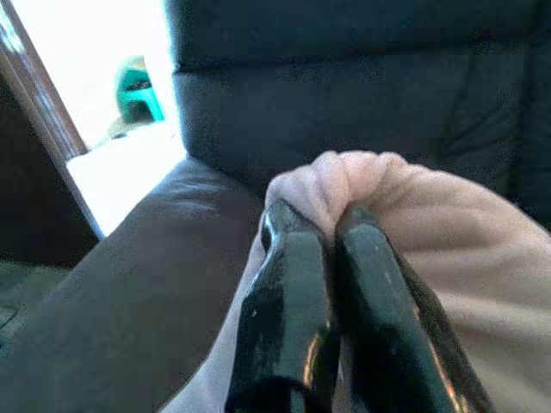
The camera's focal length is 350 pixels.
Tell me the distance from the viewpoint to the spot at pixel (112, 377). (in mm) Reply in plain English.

The distance between the lens and the spot at pixel (112, 377) is 345 millimetres.

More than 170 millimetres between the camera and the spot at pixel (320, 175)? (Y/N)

N.

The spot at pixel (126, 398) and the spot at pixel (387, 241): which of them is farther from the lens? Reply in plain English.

For the spot at pixel (126, 398) versus the spot at pixel (387, 241), the deeper object is the spot at pixel (126, 398).

